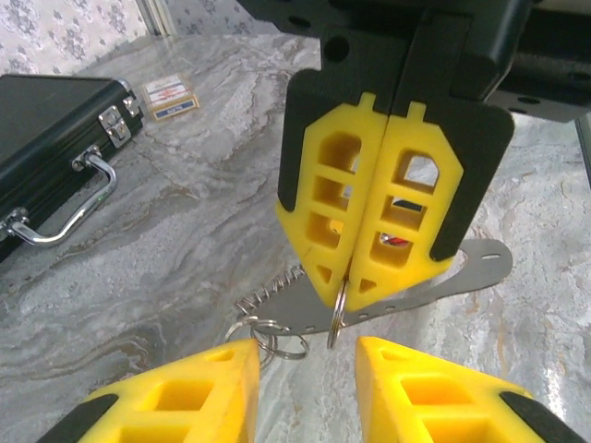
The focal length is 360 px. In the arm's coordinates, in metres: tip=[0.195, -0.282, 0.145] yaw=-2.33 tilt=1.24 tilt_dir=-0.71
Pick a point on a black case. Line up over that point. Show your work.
Black case: at (50, 124)
Going straight down, the gripper lands: below the picture
Gap right in the picture: about -0.258 m
Gap up in the picture: about 0.271 m
Picture right, in the arm's axes = (cos(yaw), sin(yaw)) = (cos(-2.33), sin(-2.33)) = (-0.688, -0.725)
Picture up, in the arm's axes = (-sin(yaw), cos(yaw)) = (0.725, -0.688)
Move = gap right * picture right + gap up * picture up = -0.258 * (-0.688, -0.725) + 0.271 * (0.725, -0.688) = (0.374, 0.001) m
Goal = tip + move = (0.195, -0.282) + (0.374, 0.001) = (0.569, -0.281) m
Distance to move = sqrt(0.374^2 + 0.001^2) = 0.374 m
Already lined up (within 0.02 m)? 0.374 >= 0.02, so no
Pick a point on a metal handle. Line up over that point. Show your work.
Metal handle: at (15, 226)
Going straight down, the gripper lands: below the picture
Gap right in the picture: about -0.262 m
Gap up in the picture: about 0.170 m
Picture right, in the arm's axes = (cos(yaw), sin(yaw)) = (cos(-2.33), sin(-2.33)) = (-0.688, -0.725)
Picture up, in the arm's axes = (-sin(yaw), cos(yaw)) = (0.725, -0.688)
Move = gap right * picture right + gap up * picture up = -0.262 * (-0.688, -0.725) + 0.170 * (0.725, -0.688) = (0.304, 0.073) m
Goal = tip + move = (0.195, -0.282) + (0.304, 0.073) = (0.499, -0.209) m
Distance to move = sqrt(0.304^2 + 0.073^2) = 0.313 m
Already lined up (within 0.02 m)? 0.313 >= 0.02, so no
